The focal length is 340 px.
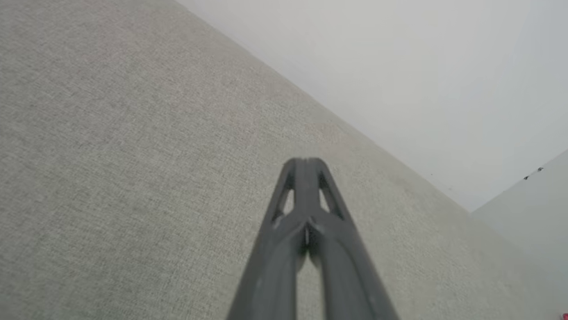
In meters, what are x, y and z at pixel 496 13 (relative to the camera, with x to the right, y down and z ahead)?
(0.379, -0.259, 0.556)

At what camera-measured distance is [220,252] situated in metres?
0.226

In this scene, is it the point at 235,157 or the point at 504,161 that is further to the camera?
the point at 504,161

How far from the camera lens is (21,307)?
15.9cm

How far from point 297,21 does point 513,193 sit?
0.674 metres

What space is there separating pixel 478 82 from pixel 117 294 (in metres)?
0.693

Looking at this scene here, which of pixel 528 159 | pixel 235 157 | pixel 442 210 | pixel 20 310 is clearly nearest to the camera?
pixel 20 310

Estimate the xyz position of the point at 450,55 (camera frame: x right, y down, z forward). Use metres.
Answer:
(0.319, -0.198, 0.613)

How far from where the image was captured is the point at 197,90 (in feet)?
1.034

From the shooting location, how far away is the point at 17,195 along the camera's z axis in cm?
18.1

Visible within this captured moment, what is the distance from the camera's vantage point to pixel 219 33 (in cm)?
43.8

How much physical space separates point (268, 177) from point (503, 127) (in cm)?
64.4

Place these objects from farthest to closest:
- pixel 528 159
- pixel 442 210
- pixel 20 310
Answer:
pixel 528 159 > pixel 442 210 > pixel 20 310

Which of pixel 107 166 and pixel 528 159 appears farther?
pixel 528 159

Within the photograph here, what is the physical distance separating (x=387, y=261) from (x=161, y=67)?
0.267 m

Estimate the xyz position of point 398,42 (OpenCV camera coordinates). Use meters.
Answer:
(0.215, -0.220, 0.605)

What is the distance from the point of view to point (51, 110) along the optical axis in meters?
0.219

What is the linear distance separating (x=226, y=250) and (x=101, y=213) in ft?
0.248

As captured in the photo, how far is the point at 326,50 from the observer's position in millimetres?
627

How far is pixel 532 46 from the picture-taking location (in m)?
0.586

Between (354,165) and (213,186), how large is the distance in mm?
194

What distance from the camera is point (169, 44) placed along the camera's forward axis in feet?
1.119

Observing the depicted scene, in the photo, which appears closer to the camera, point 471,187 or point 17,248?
point 17,248
